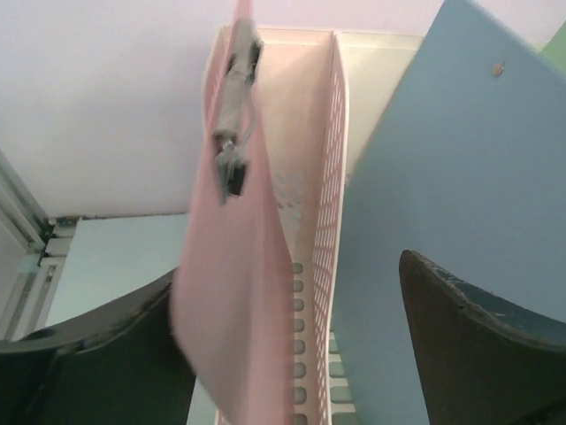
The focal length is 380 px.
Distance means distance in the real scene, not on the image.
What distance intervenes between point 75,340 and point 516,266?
193 mm

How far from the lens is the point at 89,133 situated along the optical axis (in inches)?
16.46

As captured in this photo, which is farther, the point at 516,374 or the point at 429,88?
the point at 429,88

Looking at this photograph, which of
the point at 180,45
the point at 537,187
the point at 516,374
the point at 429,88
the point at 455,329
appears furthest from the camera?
the point at 180,45

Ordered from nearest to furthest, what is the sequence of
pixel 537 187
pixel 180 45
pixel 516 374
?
pixel 516 374, pixel 537 187, pixel 180 45

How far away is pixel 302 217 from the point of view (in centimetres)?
39.7

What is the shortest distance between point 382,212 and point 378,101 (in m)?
0.09

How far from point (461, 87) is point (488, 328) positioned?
19.3 cm

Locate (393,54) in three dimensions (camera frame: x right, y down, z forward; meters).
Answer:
(0.080, -0.114, 0.269)

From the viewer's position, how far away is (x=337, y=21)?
34.5 centimetres

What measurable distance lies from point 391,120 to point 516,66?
0.11 meters

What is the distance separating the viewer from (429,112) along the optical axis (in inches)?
9.93

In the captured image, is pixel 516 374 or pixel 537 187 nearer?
pixel 516 374

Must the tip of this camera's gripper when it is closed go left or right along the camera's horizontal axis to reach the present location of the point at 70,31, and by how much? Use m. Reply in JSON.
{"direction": "left", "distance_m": 0.191}

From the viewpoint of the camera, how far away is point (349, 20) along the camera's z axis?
0.34 m

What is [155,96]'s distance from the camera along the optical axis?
0.39 meters

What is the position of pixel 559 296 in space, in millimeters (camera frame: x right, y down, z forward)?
(125, 38, 162)

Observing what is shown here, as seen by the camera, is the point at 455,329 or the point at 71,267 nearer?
the point at 455,329

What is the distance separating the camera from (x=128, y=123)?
411mm

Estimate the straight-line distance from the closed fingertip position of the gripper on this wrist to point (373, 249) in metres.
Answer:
0.18

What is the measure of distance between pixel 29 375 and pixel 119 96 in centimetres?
37.9

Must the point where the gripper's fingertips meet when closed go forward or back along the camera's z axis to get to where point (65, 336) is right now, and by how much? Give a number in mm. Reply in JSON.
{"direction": "back", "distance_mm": 75}

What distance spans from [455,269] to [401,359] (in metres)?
0.09

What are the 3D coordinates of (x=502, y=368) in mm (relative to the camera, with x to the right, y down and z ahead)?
(42, 30, 69)

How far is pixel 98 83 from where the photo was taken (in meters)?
0.38

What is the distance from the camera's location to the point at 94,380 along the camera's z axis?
72 mm

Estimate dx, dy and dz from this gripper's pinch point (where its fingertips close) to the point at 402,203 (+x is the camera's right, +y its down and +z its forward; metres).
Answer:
(0.081, -0.025, 0.129)
